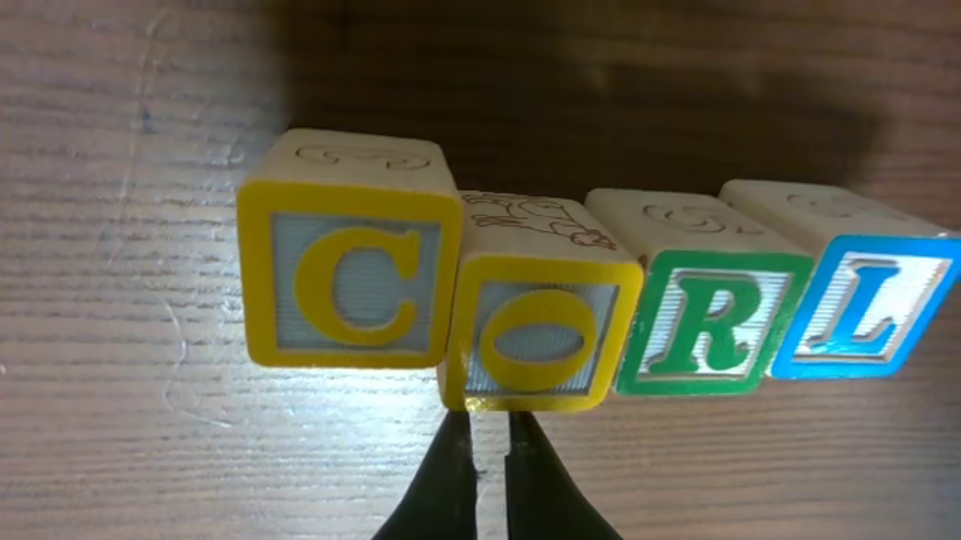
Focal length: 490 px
the blue-faced cube @ (886, 275) or the yellow cube @ (548, 278) nearest fingertips: yellow cube
